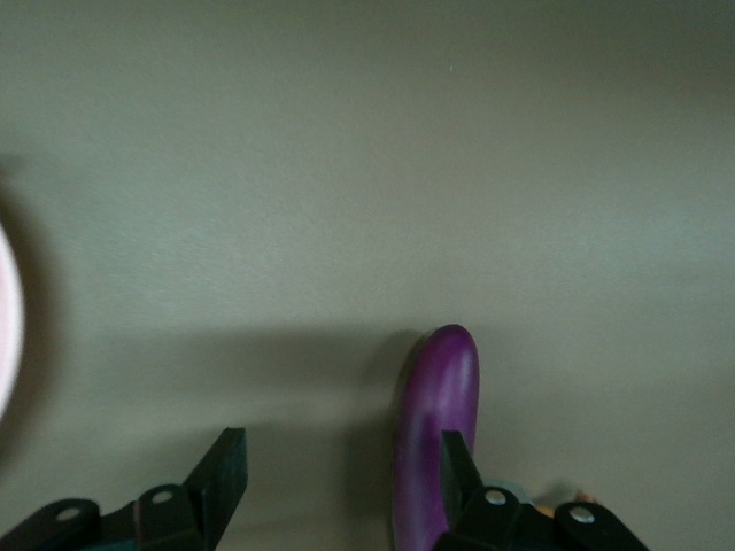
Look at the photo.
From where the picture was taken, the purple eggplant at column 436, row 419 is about 0.208 meters away.
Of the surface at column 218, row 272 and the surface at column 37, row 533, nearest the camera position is the surface at column 37, row 533.
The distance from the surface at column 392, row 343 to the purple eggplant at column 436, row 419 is 0.050 meters.
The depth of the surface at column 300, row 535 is 0.226 meters.
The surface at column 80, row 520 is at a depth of 0.100 meters.
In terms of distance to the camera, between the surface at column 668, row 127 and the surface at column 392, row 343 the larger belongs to the surface at column 668, row 127.
